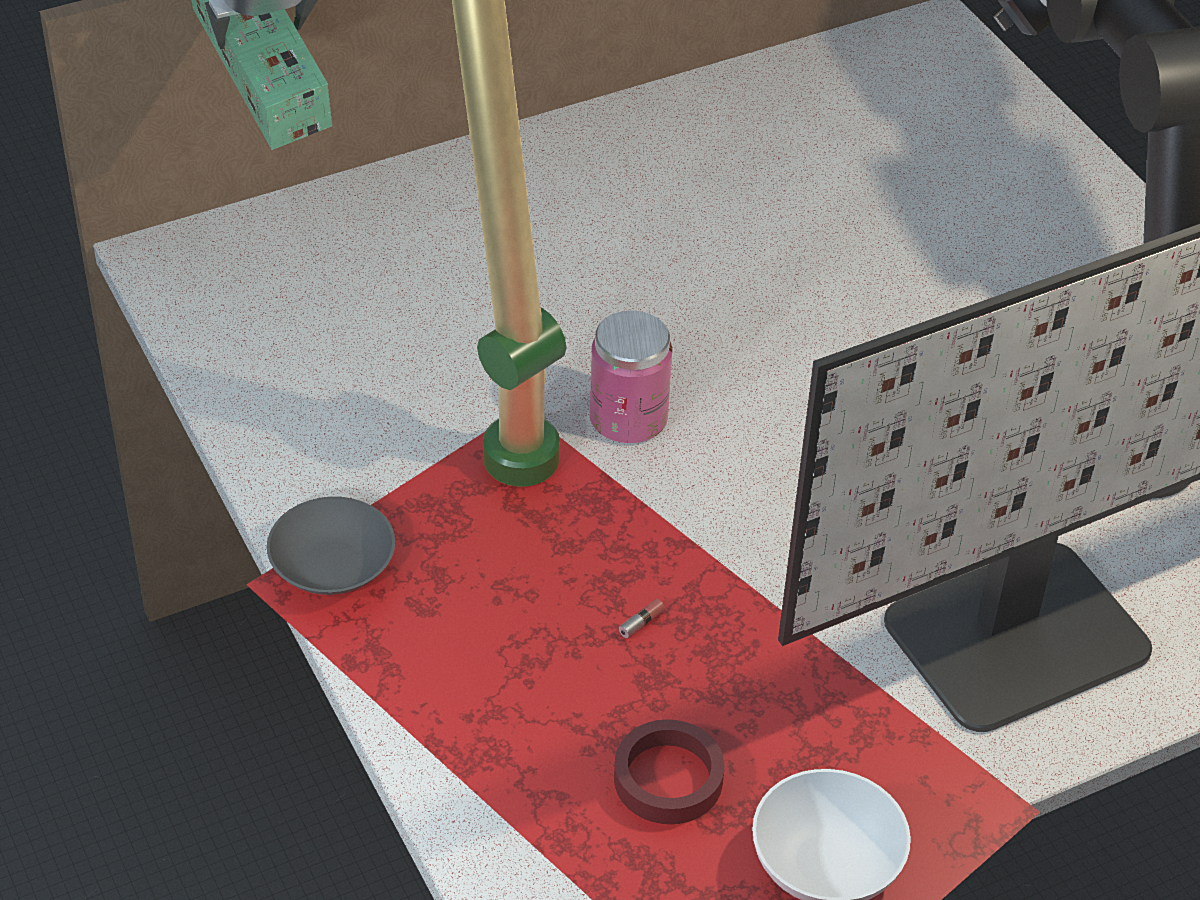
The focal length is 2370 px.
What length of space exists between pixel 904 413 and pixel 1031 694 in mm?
419

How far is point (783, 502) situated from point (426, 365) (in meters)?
0.417

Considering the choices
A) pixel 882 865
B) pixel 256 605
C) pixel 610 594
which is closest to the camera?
pixel 882 865

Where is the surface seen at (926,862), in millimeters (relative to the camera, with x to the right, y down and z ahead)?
(291, 367, 2108)

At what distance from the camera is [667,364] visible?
2397mm

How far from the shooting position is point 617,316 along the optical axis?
7.916 feet

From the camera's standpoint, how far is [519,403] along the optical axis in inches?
92.24

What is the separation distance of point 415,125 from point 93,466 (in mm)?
846

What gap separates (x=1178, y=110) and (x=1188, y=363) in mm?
249

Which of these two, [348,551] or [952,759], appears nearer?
[952,759]

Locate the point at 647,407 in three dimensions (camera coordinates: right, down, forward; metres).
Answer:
(0.048, -0.043, 2.417)

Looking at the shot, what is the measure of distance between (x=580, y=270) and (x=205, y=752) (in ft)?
2.694

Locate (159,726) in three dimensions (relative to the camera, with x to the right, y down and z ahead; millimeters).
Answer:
(-559, 351, 3003)

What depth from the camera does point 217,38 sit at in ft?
7.739

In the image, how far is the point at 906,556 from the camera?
2.090 m

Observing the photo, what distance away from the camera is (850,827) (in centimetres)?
212.3

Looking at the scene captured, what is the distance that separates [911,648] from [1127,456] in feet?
0.923

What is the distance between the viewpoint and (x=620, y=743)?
2160 millimetres

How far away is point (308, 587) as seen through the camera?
229.6cm

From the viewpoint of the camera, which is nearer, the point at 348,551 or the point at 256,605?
the point at 348,551

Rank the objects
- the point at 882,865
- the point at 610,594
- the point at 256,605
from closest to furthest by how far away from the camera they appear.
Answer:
the point at 882,865 < the point at 610,594 < the point at 256,605

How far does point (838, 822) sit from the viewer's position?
2.126m
